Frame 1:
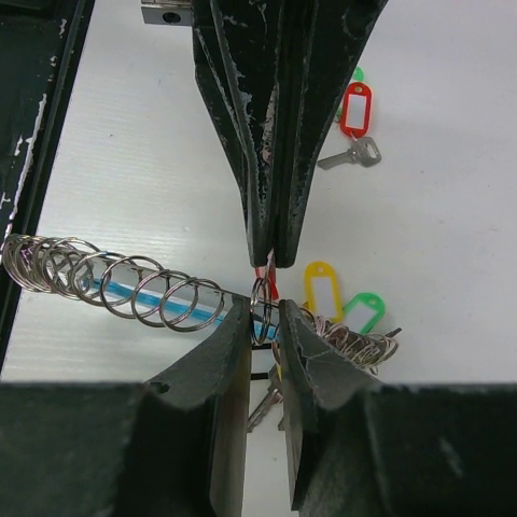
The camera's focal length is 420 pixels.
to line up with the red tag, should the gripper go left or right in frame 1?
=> right
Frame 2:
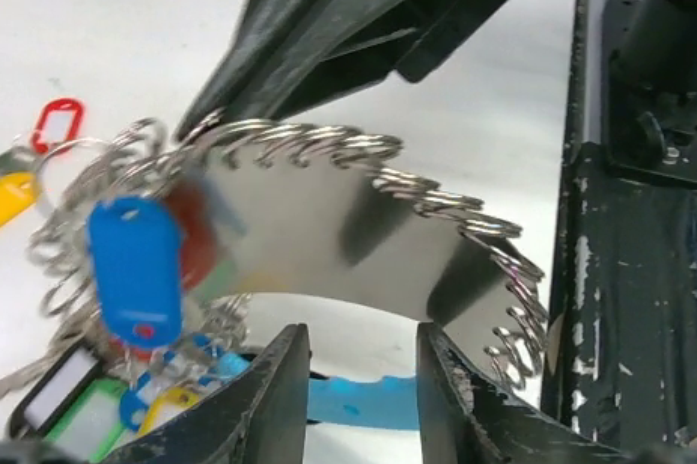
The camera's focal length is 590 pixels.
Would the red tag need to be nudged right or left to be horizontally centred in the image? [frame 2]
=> right
